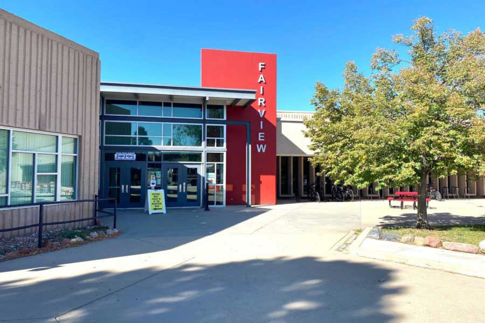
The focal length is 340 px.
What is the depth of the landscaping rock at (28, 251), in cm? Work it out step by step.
Edge pixels: (18, 253), (36, 249)
Actual size ~ 40.4 cm
Size in the image = sqrt((36 - 18)**2 + (253 - 249)**2) = 18 px
Depth = focal length * actual size / size in the image = 340 * 40.4 / 18 = 763.1 cm
